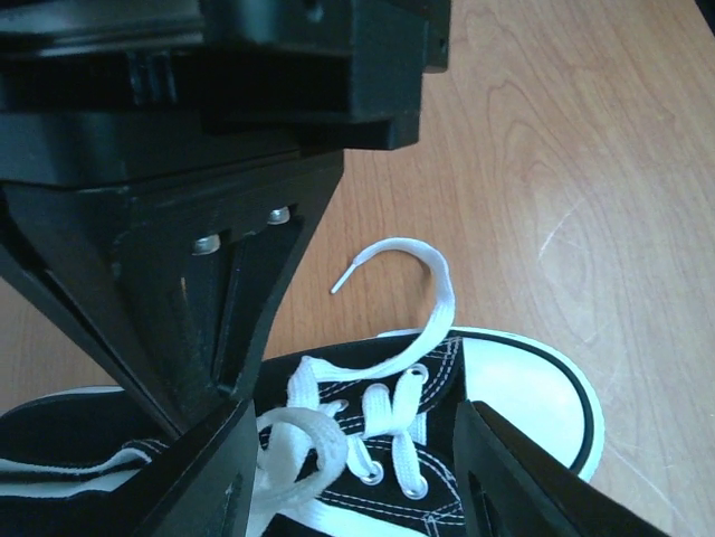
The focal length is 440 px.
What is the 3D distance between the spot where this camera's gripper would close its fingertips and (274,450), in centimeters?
6.3

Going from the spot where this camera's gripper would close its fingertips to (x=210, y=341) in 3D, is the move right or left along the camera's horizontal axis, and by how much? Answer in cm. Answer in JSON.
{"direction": "left", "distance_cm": 3.6}

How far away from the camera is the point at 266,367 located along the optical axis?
0.18m

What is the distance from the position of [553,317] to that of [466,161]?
0.10 m

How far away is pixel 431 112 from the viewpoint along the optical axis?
25.7 centimetres

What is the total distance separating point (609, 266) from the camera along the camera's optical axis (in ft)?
0.72

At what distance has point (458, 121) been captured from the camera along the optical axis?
0.25m

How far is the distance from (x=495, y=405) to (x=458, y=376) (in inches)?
0.66

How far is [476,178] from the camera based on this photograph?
241mm

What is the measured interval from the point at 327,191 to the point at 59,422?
0.494 ft

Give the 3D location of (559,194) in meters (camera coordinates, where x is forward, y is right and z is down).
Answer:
(0.235, 0.111, -0.041)

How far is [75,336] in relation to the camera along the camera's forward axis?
0.09 meters

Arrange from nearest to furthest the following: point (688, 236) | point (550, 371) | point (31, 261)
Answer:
point (31, 261) < point (550, 371) < point (688, 236)

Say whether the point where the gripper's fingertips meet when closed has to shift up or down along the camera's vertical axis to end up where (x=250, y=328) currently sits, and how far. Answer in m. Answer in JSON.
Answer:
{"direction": "up", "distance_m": 0.020}

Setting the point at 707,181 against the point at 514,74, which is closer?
the point at 707,181

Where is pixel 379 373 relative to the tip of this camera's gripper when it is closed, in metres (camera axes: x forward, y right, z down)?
(0.074, 0.009, 0.005)

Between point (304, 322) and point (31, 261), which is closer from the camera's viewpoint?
point (31, 261)

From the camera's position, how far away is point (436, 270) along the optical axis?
21.7 centimetres

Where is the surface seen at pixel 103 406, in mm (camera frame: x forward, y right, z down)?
(174, -101, 55)

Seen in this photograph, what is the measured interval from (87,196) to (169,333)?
0.100 ft

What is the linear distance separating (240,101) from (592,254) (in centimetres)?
21.3

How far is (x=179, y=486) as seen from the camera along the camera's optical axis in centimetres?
6.2

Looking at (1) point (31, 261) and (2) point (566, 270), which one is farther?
(2) point (566, 270)

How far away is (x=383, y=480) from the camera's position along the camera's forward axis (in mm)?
160

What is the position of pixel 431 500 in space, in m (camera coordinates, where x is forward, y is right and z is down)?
(0.156, 0.028, 0.083)

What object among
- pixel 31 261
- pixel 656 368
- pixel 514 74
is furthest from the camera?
pixel 514 74

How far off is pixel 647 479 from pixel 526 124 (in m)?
0.19
